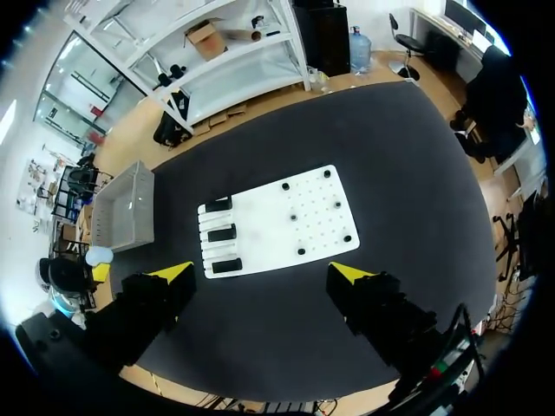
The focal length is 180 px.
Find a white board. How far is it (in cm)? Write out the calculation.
Pixel: (280, 223)
Opposite edges: (262, 186), (285, 267)
Size in pixels = √((285 − 262)² + (267 − 186)²) = 84 px
Actual size ≈ 15.7 cm
Distance = focal length × actual size / size in pixels = 180 × 15.7 / 84 = 33.6 cm
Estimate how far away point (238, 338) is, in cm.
28.5
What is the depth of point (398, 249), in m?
0.252
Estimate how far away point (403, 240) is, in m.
0.253
